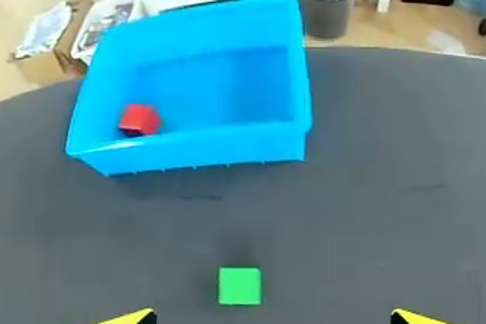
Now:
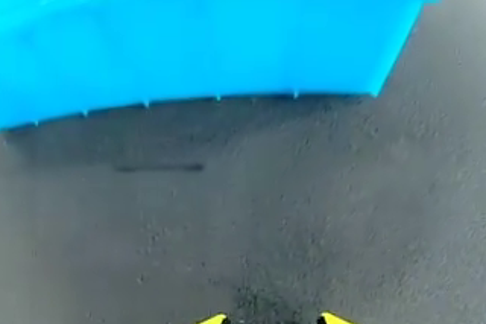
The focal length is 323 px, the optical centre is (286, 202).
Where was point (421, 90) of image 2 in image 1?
[329, 154]
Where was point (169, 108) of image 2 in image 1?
[205, 170]
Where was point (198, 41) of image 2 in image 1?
[216, 148]
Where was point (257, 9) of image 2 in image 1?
[237, 139]
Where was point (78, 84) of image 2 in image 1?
[162, 160]
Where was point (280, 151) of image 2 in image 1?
[255, 190]
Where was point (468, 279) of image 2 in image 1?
[342, 249]
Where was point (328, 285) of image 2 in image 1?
[272, 248]
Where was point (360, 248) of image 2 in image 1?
[287, 233]
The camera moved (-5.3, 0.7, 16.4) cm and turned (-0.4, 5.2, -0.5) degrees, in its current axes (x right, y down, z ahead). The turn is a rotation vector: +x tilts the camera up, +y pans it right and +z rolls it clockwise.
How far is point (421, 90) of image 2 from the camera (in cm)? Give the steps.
Match in image 1: (329, 154)
Lens distortion: too large to triangulate
Depth by eye ~ 14.3 cm
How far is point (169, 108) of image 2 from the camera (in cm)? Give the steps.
Match in image 1: (205, 170)
Lens distortion: too large to triangulate
Depth by eye ~ 13.2 cm
